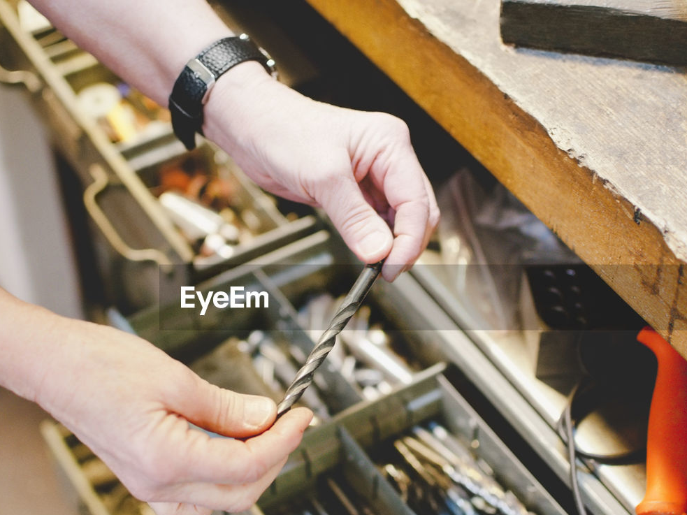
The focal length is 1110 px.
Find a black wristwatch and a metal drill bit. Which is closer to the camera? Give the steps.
Black wristwatch: at (206, 80), depth ~ 63.4 cm
Metal drill bit: at (331, 335), depth ~ 53.9 cm
Compare the depths: 53.9 < 63.4
Answer: metal drill bit
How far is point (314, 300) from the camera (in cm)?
80.2
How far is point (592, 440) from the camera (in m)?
0.600
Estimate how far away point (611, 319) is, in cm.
63.4
